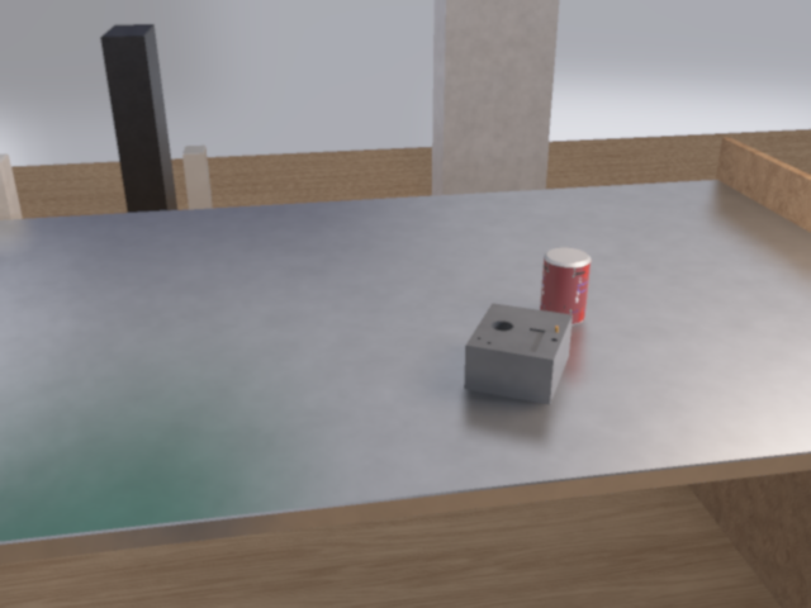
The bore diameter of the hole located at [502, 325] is 32mm.
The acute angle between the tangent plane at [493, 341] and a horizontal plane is 0°.
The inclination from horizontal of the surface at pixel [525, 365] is 90°.
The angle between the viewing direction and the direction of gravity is 65°.
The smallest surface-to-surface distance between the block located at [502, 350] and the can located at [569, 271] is 92mm.
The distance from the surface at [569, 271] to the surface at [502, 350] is 240mm.
